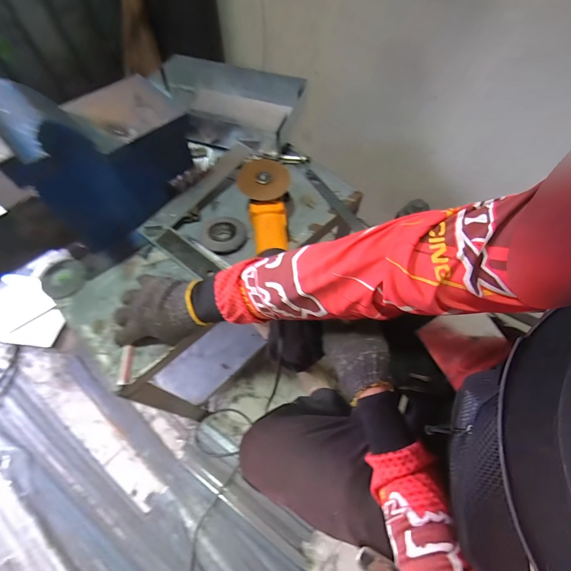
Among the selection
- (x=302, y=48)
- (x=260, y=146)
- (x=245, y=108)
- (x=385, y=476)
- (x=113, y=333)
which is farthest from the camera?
(x=302, y=48)

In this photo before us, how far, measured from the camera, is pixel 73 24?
1.158m

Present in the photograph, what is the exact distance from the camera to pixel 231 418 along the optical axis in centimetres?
94.4

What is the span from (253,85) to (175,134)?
14.62 inches

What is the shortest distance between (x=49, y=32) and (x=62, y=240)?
3.888 feet

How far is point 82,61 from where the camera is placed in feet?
4.076

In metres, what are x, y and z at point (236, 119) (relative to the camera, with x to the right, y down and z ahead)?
(-0.146, -0.496, 0.895)

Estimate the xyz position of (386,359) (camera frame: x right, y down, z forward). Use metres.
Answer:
(0.132, 0.097, 0.395)

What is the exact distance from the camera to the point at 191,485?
2.793 feet

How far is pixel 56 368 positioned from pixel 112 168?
0.833 meters

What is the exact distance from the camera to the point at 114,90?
501mm

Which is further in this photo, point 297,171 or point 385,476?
point 297,171

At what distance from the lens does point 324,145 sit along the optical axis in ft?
3.773

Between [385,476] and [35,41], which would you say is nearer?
[385,476]

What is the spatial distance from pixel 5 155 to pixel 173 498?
0.894 meters

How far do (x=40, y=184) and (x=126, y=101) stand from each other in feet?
0.643

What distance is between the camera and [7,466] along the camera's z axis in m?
0.847

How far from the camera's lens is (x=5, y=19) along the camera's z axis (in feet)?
3.382

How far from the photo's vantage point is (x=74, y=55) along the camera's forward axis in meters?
1.216

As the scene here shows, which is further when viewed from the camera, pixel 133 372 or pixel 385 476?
pixel 133 372

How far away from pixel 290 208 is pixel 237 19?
1.038m

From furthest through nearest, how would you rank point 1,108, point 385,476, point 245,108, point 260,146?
1. point 245,108
2. point 260,146
3. point 1,108
4. point 385,476

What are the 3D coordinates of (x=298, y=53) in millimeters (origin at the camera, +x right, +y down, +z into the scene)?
(49, -859, 1112)
